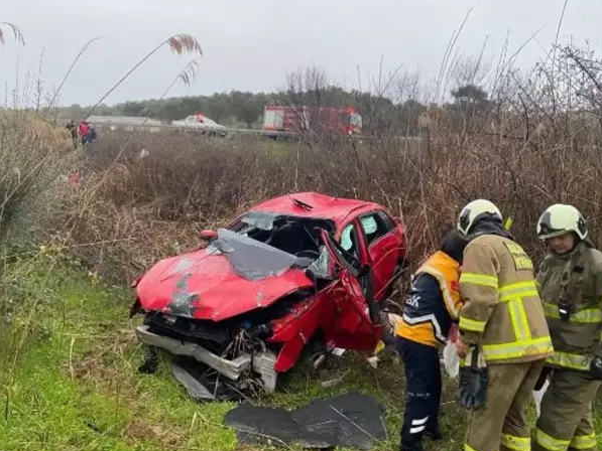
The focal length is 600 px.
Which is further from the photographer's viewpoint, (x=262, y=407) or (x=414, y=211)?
(x=414, y=211)

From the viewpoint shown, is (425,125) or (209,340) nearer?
(209,340)

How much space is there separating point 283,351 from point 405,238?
3.15 meters

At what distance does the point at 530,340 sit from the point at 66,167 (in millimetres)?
5830

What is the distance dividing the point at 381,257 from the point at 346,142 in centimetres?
426

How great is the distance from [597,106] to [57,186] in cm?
623

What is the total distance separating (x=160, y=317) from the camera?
5.15 meters

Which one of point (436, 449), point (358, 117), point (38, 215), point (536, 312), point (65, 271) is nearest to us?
point (536, 312)

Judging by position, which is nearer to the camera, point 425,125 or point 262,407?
point 262,407

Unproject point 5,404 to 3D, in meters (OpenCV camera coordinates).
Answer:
(-2.07, 1.26, 4.17)

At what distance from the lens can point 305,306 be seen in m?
5.15

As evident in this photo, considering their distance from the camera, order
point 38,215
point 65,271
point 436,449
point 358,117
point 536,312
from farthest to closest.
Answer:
point 358,117, point 65,271, point 38,215, point 436,449, point 536,312

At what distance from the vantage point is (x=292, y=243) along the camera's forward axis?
21.4 ft

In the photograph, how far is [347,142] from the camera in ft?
35.1

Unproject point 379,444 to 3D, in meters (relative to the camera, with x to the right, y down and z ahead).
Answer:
(0.58, 1.63, 4.45)

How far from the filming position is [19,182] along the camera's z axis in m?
4.78

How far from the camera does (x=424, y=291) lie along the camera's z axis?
427cm

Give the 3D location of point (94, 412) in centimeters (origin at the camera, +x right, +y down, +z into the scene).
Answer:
(-153, 138, 439)

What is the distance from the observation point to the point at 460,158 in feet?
26.0

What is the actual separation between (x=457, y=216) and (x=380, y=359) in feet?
7.69

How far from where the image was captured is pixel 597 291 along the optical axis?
3868 mm

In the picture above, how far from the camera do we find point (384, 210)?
24.3 ft

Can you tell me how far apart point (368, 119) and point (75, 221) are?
5.29m
